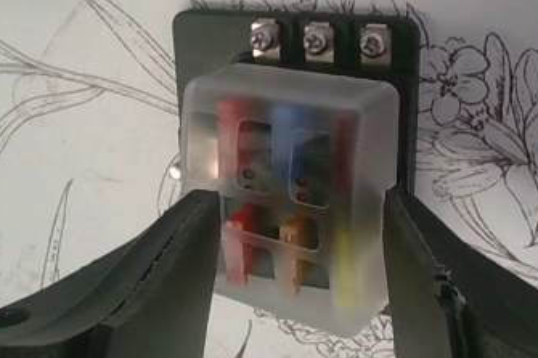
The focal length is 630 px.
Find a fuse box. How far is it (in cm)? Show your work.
Location: (294, 146)
Edges: (276, 313), (295, 69)
Apparent span = √((295 − 276)² + (313 − 69)²) = 245 px
Actual span ≈ 6.2 cm
Depth = focal length × actual span / apparent span = 630 × 6.2 / 245 = 15.9 cm
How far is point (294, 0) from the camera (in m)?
0.17
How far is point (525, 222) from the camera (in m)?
0.17
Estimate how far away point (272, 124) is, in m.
0.15
